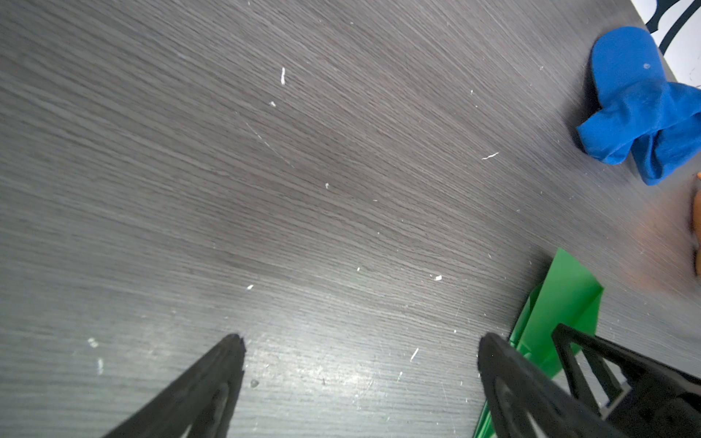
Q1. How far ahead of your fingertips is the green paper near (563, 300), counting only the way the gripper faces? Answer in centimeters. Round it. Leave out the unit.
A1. 12

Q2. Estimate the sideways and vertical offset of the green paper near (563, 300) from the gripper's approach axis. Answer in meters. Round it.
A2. 0.21 to the right and 0.10 down

